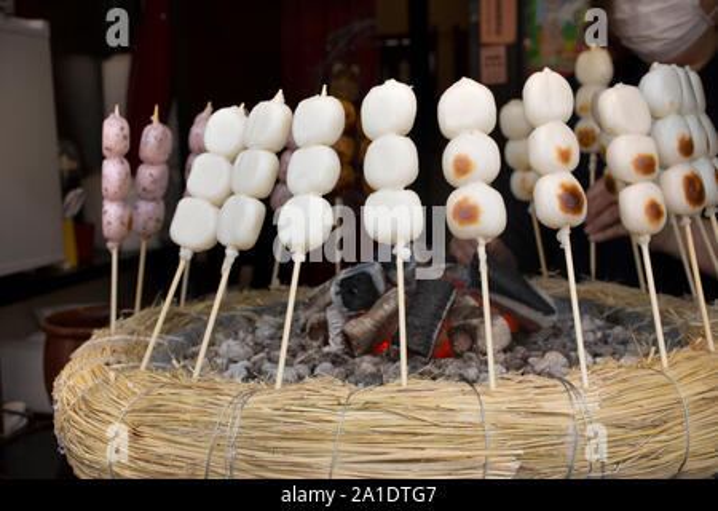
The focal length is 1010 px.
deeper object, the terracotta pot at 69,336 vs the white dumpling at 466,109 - The terracotta pot
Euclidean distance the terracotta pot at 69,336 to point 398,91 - 51 cm
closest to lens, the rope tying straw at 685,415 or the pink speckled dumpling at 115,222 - The rope tying straw
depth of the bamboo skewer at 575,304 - 72 cm
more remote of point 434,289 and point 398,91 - Point 434,289
